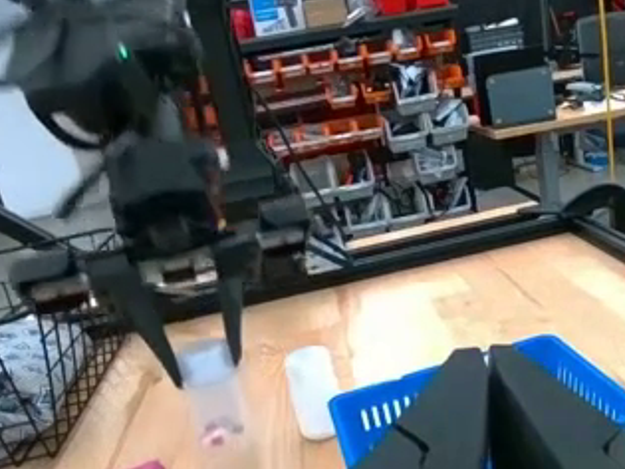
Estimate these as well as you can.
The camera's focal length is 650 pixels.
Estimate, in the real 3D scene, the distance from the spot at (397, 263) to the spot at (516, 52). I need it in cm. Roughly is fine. roughly 169 cm
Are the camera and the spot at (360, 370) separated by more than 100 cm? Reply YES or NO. NO
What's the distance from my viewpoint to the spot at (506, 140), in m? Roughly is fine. roughly 2.18 m
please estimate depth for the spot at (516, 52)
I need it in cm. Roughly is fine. roughly 219 cm
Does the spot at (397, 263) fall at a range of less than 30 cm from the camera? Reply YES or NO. NO
